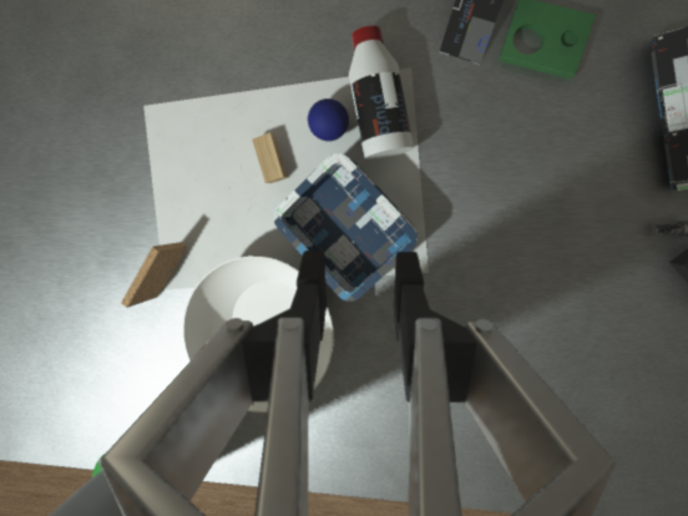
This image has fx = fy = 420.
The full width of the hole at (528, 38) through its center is 1 inch.
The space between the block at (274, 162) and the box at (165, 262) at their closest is 5 inches.
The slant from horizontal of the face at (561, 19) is 0 deg.
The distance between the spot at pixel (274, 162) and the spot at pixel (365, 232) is 5 inches.
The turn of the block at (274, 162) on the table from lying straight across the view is 73 deg.
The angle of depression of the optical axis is 76 deg.
